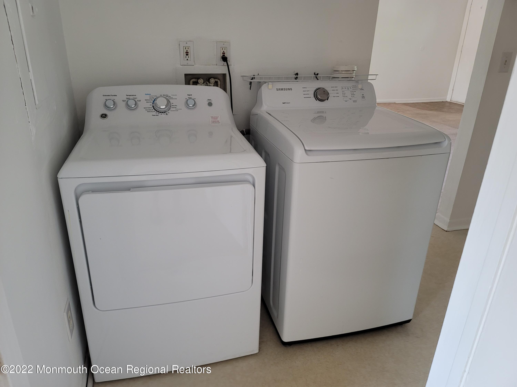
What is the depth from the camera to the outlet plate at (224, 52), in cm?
193.2
